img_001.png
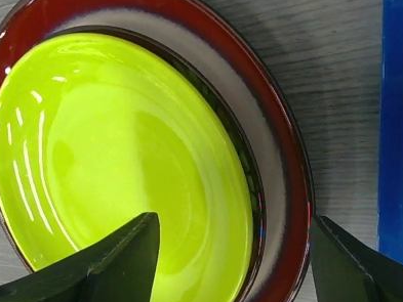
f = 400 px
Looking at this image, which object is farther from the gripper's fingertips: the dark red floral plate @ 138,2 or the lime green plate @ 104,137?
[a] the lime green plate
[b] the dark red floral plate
[b]
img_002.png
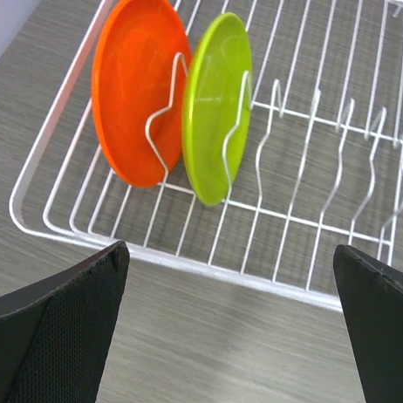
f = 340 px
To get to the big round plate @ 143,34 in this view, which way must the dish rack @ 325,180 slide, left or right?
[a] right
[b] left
[b]
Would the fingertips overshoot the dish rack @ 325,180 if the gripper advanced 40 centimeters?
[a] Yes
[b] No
[a]
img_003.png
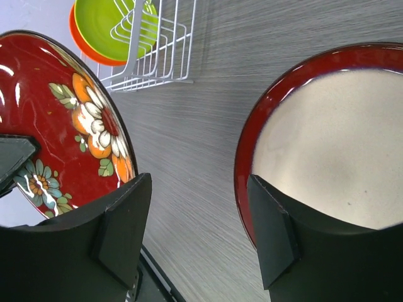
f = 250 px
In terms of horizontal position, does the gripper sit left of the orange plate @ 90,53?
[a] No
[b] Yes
[a]
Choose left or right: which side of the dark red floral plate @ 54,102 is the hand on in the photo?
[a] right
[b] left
[a]
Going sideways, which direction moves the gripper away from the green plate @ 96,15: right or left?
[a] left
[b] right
[b]
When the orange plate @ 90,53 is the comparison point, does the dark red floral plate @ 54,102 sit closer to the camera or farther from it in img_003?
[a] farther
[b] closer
[b]
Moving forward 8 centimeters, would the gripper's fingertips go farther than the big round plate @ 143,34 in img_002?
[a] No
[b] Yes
[a]
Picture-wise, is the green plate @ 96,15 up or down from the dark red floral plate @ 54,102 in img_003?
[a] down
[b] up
[b]
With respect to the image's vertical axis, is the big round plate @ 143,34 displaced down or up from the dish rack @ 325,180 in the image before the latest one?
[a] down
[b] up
[b]
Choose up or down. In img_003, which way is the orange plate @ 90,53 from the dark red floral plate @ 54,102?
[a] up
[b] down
[a]
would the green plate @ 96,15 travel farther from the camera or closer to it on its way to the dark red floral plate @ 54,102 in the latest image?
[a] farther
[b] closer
[b]
